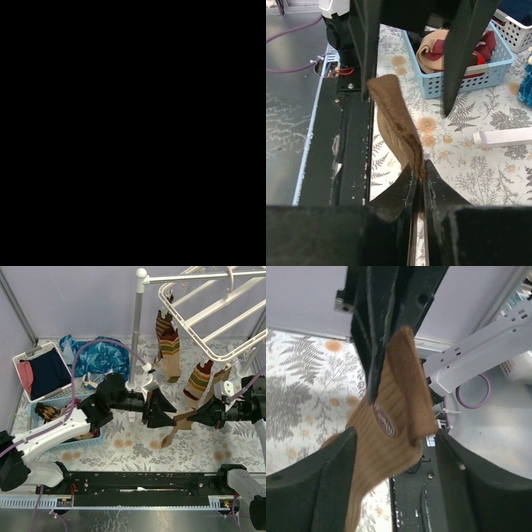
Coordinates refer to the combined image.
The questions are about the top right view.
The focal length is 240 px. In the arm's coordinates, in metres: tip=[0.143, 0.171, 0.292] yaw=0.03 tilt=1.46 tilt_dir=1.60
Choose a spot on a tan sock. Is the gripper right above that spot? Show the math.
Tan sock: pixel (393, 119)
Going straight down, the gripper lands at: (421, 165)
Error right in the image ≈ -0.014 m
Error up in the image ≈ 0.010 m
Image right, in the arm's axes = (cos(yaw), sin(yaw)) = (cos(0.03), sin(0.03)) = (1.000, 0.030)
Image up, in the arm's axes = (-sin(yaw), cos(yaw)) = (-0.030, 1.000)
Move = error right * image right + error up * image up = -0.014 * (1.000, 0.030) + 0.010 * (-0.030, 1.000) = (-0.014, 0.010) m
Goal = tip + move = (0.143, 0.171) + (-0.014, 0.010) = (0.129, 0.181) m
Distance to move = sqrt((-0.014)^2 + 0.010^2) = 0.017 m
Lined up (within 0.02 m)? 0.017 < 0.02, so yes
